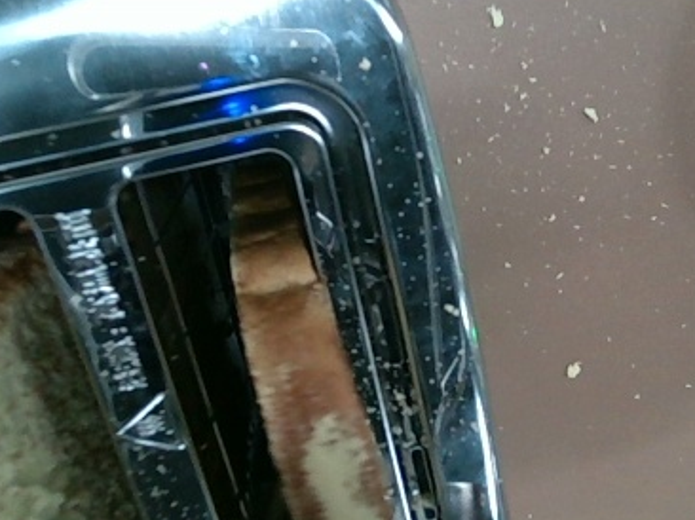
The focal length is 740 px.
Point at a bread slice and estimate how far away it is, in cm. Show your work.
Location: (321, 441)
Opposite edges: (273, 451), (369, 423)
Apparent span = sqrt((369 - 273)^2 + (451 - 423)^2) = 100 px
Physical span ≈ 1.8 cm
Depth = focal length * physical span / apparent span = 740 * 1.8 / 100 = 13.3 cm
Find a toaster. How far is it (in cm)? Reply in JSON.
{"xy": [56, 61], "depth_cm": 13.2}
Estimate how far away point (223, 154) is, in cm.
14.5
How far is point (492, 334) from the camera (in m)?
0.374
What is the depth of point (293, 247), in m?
0.155
